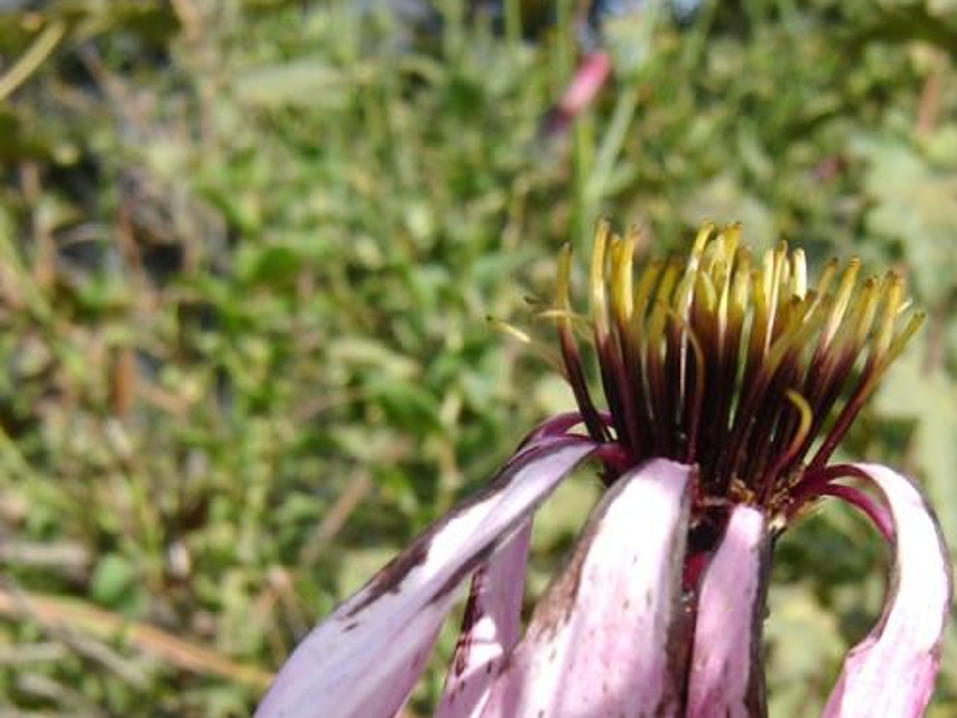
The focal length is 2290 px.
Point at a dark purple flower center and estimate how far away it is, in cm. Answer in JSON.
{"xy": [729, 362], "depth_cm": 17.2}
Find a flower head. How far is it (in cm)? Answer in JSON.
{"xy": [629, 662], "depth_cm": 14.8}
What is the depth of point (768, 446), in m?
0.173
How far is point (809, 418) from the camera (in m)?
0.170
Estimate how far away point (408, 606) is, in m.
0.151
